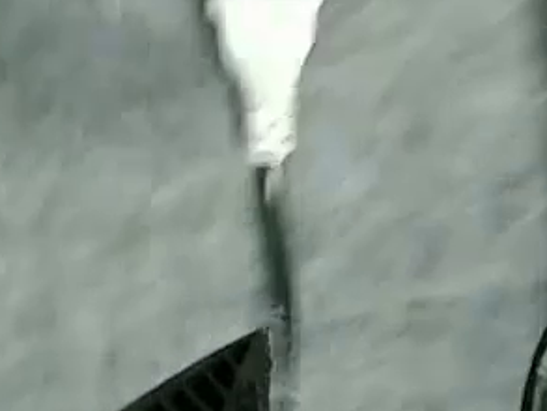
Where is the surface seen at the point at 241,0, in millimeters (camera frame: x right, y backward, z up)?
(-7, -181, 43)

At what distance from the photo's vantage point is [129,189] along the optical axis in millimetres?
195

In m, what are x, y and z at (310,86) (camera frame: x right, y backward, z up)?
(0.008, -0.188, 0.026)

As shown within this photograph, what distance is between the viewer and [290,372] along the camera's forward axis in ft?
0.666

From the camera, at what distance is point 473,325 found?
199 mm

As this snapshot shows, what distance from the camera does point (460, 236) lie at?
0.636 feet

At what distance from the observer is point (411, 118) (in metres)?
0.189

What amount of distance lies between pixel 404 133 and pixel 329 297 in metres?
0.042

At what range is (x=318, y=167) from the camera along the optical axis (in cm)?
19.2

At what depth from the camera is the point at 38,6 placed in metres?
0.187

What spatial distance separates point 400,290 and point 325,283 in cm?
1.8

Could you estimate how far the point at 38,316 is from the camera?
0.664ft

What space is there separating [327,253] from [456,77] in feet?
0.161

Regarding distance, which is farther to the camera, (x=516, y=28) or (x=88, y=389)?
(x=88, y=389)

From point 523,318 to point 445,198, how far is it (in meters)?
0.035

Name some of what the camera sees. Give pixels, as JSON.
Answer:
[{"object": "thin black cord", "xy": [275, 249]}]
